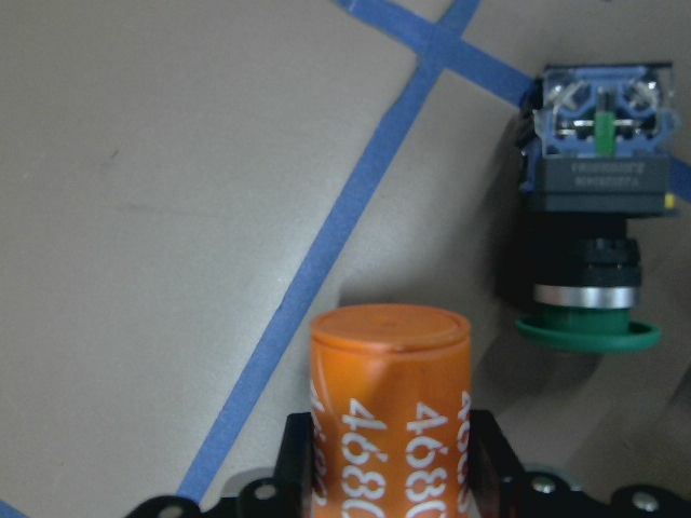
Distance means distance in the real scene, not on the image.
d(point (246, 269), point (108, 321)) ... 5.8 centimetres
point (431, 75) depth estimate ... 16.6 centimetres
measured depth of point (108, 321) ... 18.9 centimetres
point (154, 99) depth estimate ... 17.8 centimetres
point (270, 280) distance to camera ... 18.0 centimetres
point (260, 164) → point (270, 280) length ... 4.1 centimetres
